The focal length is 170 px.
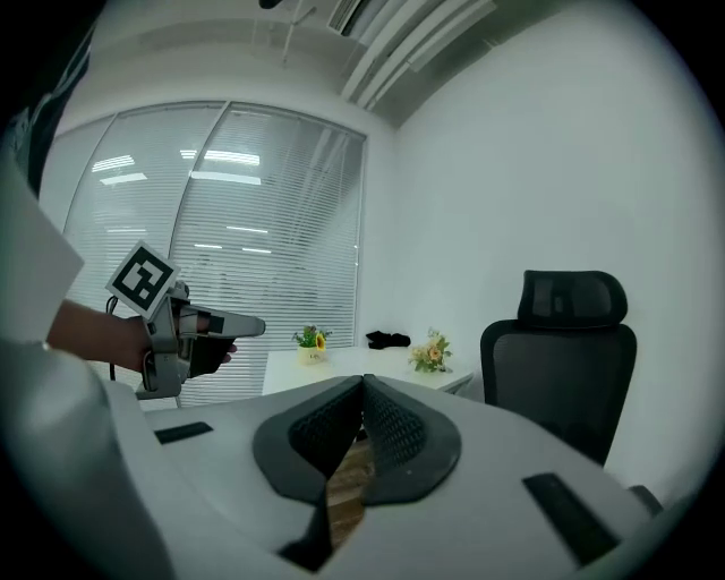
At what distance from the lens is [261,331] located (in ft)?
0.671

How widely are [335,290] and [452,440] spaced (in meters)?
1.020

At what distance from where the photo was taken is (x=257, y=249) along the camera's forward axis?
841mm

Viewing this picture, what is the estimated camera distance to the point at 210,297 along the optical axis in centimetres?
71.9

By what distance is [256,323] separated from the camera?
7.94 inches

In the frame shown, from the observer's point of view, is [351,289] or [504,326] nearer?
[504,326]

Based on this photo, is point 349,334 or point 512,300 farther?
point 349,334

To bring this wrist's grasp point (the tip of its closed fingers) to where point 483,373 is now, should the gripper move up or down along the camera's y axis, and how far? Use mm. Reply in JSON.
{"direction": "down", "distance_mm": 174}

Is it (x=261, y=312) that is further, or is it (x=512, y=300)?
(x=261, y=312)

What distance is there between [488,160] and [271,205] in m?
1.187

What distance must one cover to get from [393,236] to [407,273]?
31.1 centimetres

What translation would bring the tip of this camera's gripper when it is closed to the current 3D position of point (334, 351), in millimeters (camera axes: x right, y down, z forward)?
(-150, 296, 819)

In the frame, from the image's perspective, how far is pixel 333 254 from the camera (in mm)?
1043

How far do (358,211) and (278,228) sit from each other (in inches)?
21.60

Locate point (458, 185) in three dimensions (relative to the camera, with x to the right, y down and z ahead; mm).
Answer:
(517, -567, 769)

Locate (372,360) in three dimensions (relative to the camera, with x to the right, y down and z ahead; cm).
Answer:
(4.7, 34.9, 80.3)

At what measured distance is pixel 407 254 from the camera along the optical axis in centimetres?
111.9

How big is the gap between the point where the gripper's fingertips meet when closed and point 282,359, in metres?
0.785

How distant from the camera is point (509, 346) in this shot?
358 millimetres

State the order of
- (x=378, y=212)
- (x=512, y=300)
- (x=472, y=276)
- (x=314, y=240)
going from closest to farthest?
(x=512, y=300) < (x=472, y=276) < (x=314, y=240) < (x=378, y=212)

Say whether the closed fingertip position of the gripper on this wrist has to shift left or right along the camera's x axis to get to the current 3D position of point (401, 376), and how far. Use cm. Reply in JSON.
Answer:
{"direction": "right", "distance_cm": 16.1}

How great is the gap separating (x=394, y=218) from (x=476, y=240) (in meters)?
0.679

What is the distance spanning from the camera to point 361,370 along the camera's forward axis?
67.5 centimetres

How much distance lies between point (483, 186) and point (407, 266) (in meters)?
0.646

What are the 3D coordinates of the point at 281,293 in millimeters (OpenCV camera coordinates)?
(-450, 22, 897)

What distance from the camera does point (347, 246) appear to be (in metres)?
1.085

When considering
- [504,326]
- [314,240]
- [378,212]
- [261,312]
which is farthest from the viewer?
[378,212]
